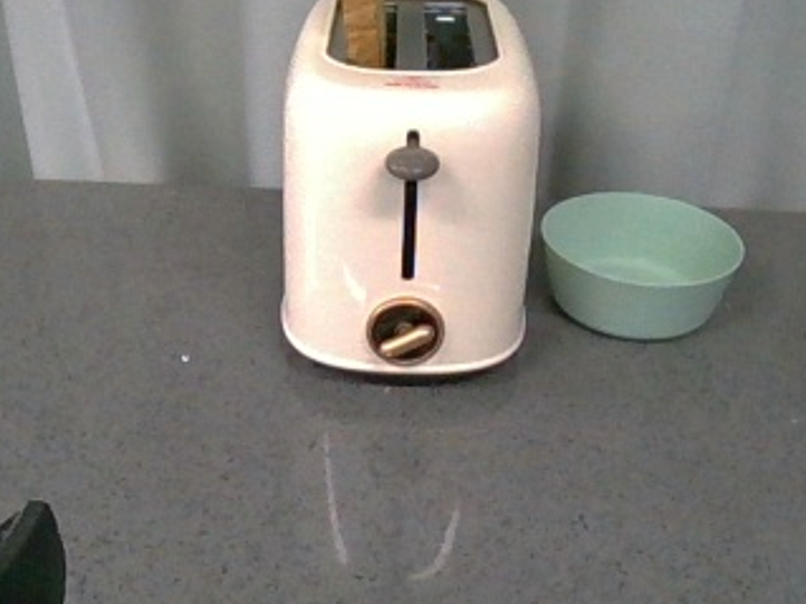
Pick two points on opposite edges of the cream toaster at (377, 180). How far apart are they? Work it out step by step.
Actual size ≈ 12.3 cm
Endpoints: (283, 179), (533, 183)
Size in the image = √((533 - 283)² + (183 - 179)²) = 250 px
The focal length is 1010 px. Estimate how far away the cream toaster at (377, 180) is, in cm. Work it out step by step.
Depth = focal length · actual size / size in the image = 1010 · 12.3 / 250 = 49.7 cm
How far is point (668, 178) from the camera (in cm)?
74.5
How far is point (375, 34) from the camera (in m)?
0.528
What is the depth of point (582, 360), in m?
0.577
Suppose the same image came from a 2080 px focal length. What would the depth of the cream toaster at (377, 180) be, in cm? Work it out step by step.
Depth = focal length · actual size / size in the image = 2080 · 12.3 / 250 = 102.3 cm
